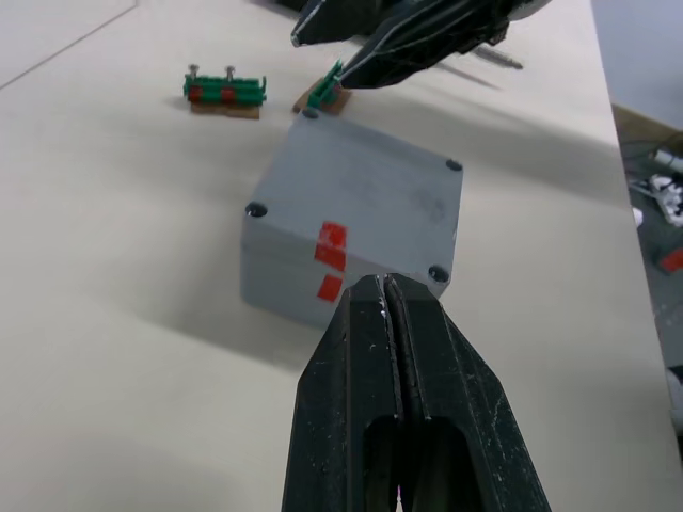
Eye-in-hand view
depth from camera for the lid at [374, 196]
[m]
0.152 m
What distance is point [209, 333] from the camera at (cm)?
15.9 cm
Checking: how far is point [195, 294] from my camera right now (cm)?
16.7 cm
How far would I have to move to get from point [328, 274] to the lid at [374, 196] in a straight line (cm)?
3.3 cm
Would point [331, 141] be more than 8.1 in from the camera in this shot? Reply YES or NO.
NO
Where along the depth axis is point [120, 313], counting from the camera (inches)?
6.2 in
